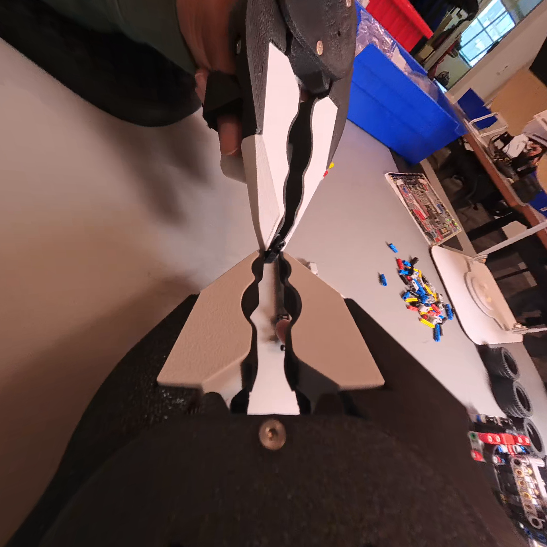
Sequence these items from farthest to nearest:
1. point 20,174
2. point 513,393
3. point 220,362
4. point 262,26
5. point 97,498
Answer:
point 513,393, point 20,174, point 262,26, point 220,362, point 97,498

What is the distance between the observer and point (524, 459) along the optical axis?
0.754 ft

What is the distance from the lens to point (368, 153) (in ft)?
1.427

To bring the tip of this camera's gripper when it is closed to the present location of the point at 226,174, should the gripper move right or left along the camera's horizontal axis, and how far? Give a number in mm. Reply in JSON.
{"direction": "left", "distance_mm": 32}

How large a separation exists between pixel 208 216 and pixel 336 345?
0.540 feet

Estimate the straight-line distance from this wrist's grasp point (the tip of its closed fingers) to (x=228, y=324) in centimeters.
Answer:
8.0

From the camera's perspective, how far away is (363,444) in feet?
0.158

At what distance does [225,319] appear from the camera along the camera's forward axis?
83 mm

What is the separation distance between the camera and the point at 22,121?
15.7 cm

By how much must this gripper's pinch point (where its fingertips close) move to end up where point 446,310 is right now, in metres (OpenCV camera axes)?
(0.253, 0.068, 0.183)

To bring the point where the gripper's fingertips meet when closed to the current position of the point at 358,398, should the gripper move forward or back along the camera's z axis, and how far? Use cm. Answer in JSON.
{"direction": "back", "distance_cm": 9.3}

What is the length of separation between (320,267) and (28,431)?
0.228m

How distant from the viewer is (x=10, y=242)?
128 millimetres

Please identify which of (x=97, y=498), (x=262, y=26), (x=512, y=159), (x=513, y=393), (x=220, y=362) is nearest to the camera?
(x=97, y=498)

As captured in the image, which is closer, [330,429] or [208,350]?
[330,429]

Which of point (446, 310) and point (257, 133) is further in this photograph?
point (446, 310)

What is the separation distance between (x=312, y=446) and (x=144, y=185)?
20.4 cm

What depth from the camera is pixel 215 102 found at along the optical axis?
5.08 inches

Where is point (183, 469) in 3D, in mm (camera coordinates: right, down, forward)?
(-17, 38, 44)

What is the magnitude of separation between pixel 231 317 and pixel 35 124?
20.7cm

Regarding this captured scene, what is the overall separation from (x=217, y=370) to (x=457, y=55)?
7.202 meters

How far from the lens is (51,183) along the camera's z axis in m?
0.150

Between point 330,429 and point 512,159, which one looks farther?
point 512,159

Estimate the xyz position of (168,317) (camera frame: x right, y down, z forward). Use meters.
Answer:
(-0.038, 0.016, 0.084)

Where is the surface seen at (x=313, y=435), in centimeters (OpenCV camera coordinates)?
(0.9, 3.5, 4.9)

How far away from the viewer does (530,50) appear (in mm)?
3332

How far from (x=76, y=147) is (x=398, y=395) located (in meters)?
0.242
